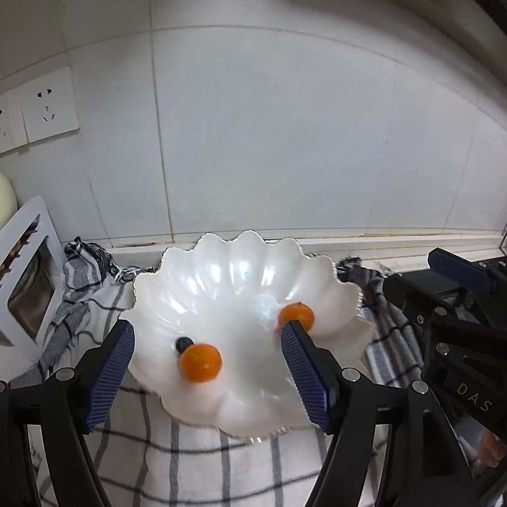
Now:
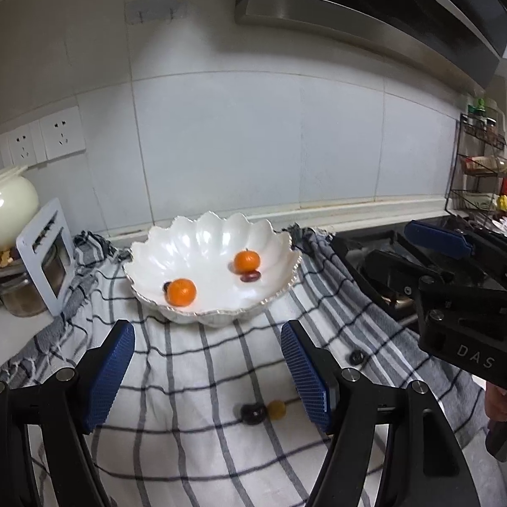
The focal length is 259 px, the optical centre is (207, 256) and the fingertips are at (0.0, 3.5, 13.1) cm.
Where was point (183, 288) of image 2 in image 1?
[203, 363]
